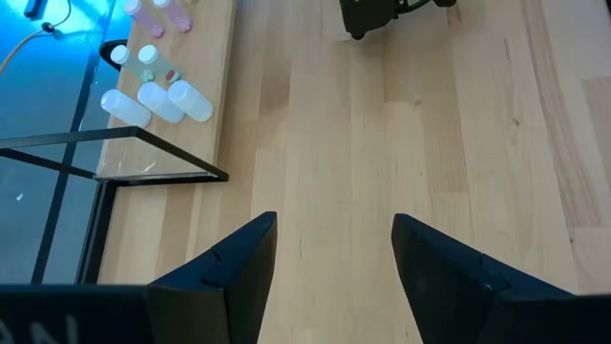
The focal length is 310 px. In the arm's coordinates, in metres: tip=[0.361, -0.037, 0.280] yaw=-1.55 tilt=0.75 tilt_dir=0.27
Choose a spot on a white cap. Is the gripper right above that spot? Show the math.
White cap: at (147, 55)
Spot straight below the gripper: (372, 274)
Gap right in the image ≈ -0.279 m
Gap up in the image ≈ 0.287 m
Image right, in the arm's axes = (cos(yaw), sin(yaw)) = (cos(-1.55), sin(-1.55)) = (0.021, -1.000)
Image up, in the arm's axes = (-sin(yaw), cos(yaw)) = (1.000, 0.021)
Move = gap right × image right + gap up × image up = -0.279 × (0.021, -1.000) + 0.287 × (1.000, 0.021) = (0.281, 0.285) m
New position = tip + move = (0.361, -0.037) + (0.281, 0.285) = (0.642, 0.248) m
Length of the move = √(0.281² + 0.285²) = 0.400 m
Lined up (within 0.02 m)? 0.400 ≥ 0.02, so no
